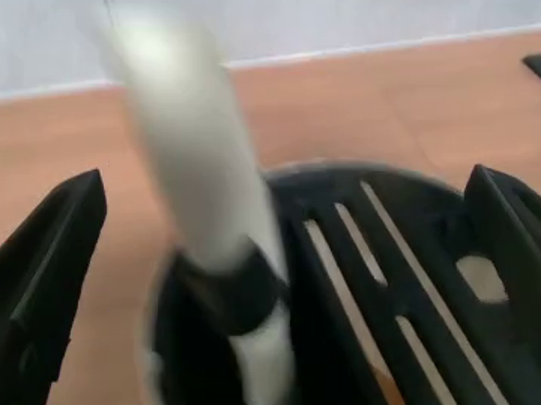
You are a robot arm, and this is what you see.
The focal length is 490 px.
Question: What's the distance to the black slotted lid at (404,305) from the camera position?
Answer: 16.6 centimeters

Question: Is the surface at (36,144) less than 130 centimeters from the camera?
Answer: Yes

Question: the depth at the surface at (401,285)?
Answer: 17.2 centimeters

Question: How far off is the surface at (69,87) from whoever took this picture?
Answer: 62.1 centimeters

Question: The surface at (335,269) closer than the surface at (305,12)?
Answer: Yes

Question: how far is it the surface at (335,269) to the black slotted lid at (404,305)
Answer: 2.7 centimeters

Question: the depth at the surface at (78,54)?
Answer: 60.9 centimeters

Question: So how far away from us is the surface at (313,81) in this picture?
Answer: 62.7 centimeters

